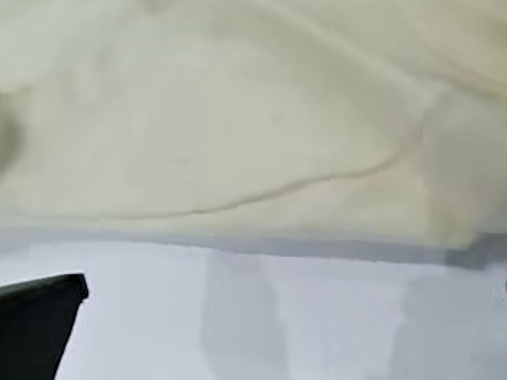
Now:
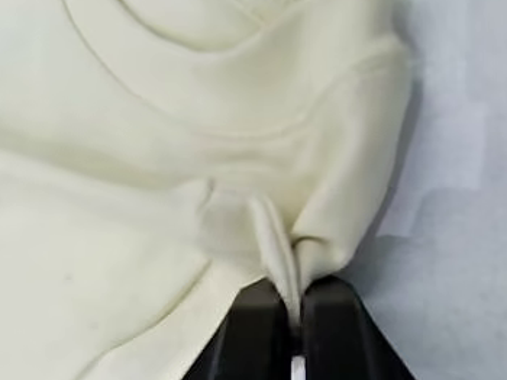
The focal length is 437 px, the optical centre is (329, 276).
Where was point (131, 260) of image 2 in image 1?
[328, 164]
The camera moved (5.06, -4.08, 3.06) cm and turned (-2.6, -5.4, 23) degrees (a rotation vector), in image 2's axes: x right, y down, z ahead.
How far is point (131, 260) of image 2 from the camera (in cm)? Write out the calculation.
Same point in image 1: (328, 164)
Lens distortion: small
With the camera's turn undone = (328, 164) rotated by (2.6, 5.4, -23) degrees = (320, 144)
Disparity in x = 320 - 131 = 189 px
Pixels from centre = 320 - 329 = -9 px
Depth = (focal length * move right - pixels from centre * move ahead) / disparity = (437 * 5.06 - (-9) * 3.06) / 189 = (2211.22 - (-27.54)) / 189 = 2238.76 / 189 = 11.8 cm
